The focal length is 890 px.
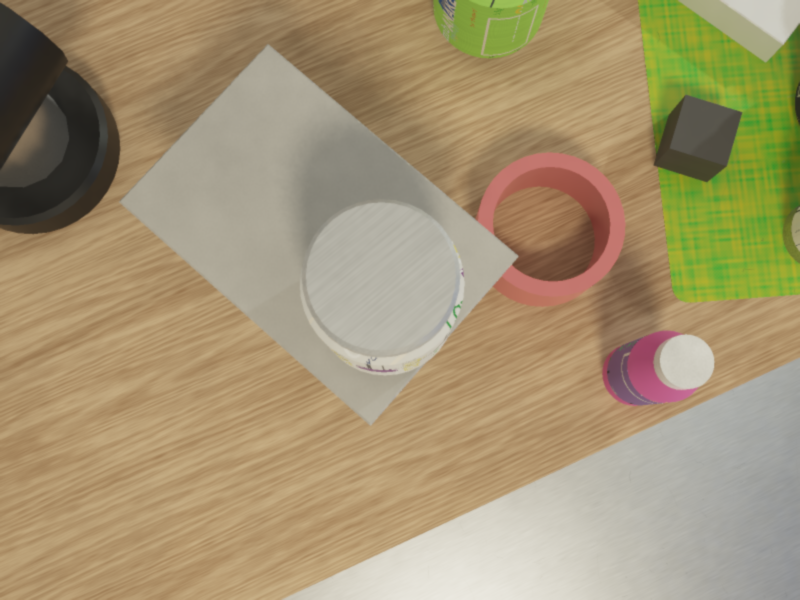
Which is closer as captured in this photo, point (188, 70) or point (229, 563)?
point (229, 563)

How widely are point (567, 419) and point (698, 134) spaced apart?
210 mm

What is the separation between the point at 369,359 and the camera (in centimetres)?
38.7

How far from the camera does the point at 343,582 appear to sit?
4.342 feet

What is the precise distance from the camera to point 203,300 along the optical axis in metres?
0.621

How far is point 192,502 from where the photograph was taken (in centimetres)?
60.2

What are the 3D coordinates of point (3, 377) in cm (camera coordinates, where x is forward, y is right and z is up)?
(61.4, -27.2, -5.3)

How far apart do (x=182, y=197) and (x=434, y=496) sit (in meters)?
0.264

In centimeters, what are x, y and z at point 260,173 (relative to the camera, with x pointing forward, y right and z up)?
(47.9, -7.5, 6.8)

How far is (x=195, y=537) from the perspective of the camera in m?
0.598

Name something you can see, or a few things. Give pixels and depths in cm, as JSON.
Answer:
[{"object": "bottle", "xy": [657, 368], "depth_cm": 50.3}]

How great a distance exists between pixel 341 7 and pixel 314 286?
348 millimetres

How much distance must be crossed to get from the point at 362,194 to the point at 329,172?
0.071 ft

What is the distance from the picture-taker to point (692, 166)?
2.006 feet

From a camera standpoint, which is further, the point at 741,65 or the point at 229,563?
the point at 741,65

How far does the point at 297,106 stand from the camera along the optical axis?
485 mm

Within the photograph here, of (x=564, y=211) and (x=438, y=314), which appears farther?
(x=564, y=211)

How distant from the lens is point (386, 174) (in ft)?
1.572
